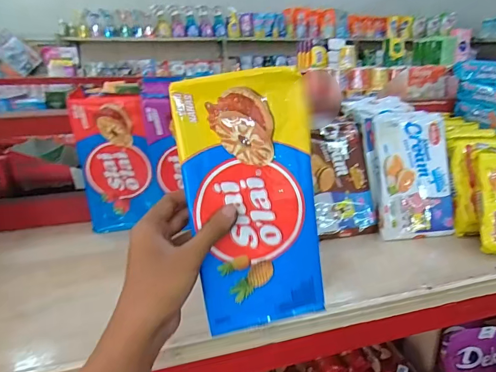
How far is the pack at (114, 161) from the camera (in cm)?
61.7
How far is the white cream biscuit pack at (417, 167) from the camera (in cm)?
62.3
